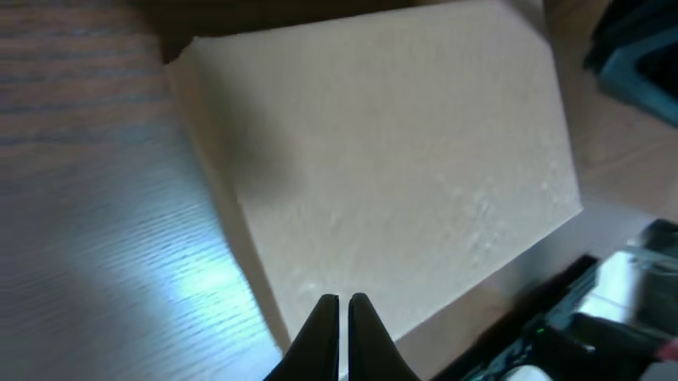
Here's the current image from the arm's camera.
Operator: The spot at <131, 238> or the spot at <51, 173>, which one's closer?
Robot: The spot at <51, 173> is nearer.
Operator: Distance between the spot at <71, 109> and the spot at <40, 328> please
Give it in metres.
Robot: 0.127 meters
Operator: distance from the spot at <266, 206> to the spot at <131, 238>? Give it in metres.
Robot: About 0.118 meters apart.
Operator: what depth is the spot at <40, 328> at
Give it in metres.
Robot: Its depth is about 0.196 meters.
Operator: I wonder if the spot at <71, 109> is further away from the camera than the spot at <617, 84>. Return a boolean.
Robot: True
